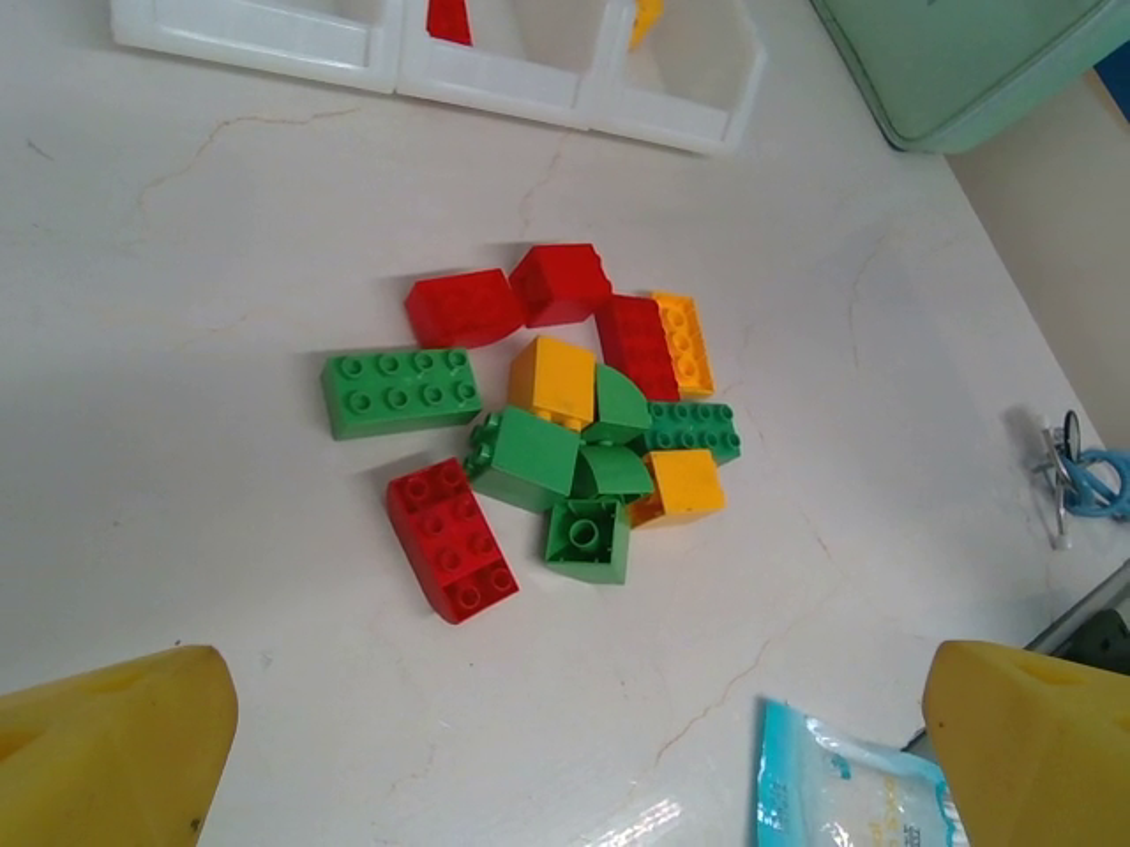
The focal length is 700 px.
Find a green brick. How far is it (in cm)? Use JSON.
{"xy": [382, 392], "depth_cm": 29.0}
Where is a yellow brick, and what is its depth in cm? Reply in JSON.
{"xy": [551, 371], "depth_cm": 32.4}
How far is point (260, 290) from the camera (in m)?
0.302
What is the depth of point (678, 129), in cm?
44.1
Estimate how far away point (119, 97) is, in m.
0.303
